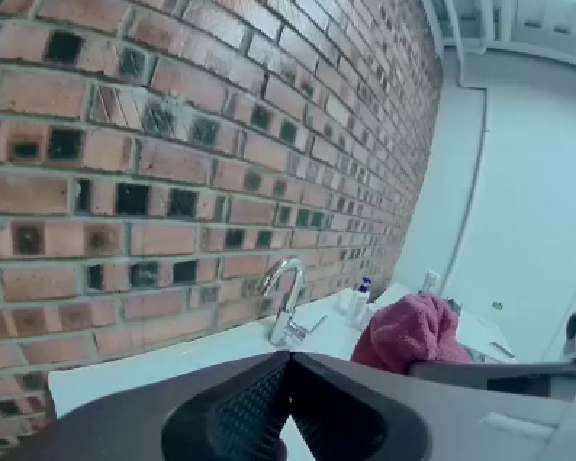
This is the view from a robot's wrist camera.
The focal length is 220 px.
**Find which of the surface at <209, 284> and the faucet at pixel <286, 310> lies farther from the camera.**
The faucet at pixel <286, 310>.

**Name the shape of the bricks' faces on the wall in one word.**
Rectangular

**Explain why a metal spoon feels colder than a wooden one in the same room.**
Metal conducts heat away from your hand faster than wood does, so it feels colder at the same temperature.

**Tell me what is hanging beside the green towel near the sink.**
There is no green towel in view; the crumpled cloth near the sink is pinkish red.

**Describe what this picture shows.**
A dark gripper is in front of a white counter with a chrome faucet, a pinkish-red cloth and a bottle, beside a brick wall with pale mortar.

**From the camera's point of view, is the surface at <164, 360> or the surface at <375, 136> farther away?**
The surface at <375, 136>.

